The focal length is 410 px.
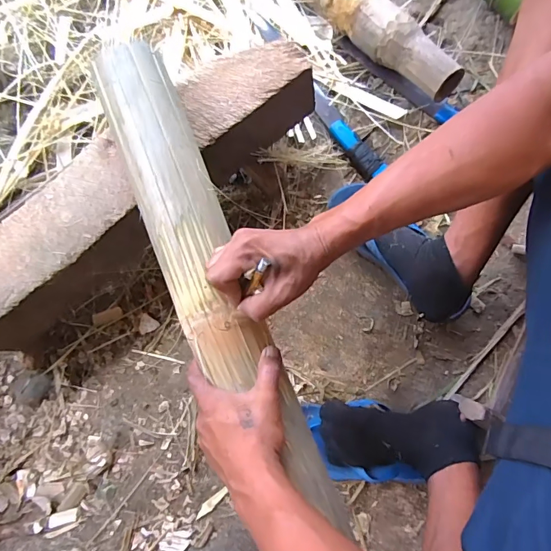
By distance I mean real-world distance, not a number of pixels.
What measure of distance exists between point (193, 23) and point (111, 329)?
21.41 inches

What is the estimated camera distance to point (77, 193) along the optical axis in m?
0.548

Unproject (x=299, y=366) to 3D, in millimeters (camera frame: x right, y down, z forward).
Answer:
(42, 145, 637)

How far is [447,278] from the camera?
523 millimetres

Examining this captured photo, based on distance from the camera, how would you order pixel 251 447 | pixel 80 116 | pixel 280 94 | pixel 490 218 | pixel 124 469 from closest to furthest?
pixel 251 447
pixel 490 218
pixel 280 94
pixel 124 469
pixel 80 116

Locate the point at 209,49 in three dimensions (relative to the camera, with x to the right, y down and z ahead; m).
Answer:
(-0.111, -0.399, 0.745)

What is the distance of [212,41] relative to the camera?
2.431 feet

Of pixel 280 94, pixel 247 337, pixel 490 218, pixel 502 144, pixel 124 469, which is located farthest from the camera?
pixel 124 469

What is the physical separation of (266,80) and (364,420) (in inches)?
18.90

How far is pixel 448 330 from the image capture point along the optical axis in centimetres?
63.8

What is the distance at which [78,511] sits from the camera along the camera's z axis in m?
0.627

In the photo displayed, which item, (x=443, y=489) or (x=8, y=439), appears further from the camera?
(x=8, y=439)

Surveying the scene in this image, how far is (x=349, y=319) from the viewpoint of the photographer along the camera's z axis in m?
0.638

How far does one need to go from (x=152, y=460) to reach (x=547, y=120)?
2.157ft

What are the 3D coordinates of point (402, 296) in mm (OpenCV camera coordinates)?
(207, 35, 636)

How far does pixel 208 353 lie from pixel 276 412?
9.3 centimetres

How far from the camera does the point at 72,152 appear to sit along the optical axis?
28.30 inches

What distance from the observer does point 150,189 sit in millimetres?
448

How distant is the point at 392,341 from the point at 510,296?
8.45 inches

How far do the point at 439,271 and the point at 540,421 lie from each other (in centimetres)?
23.5

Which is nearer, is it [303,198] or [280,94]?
[280,94]

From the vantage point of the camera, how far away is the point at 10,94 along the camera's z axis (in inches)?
27.95

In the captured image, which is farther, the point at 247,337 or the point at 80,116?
the point at 80,116
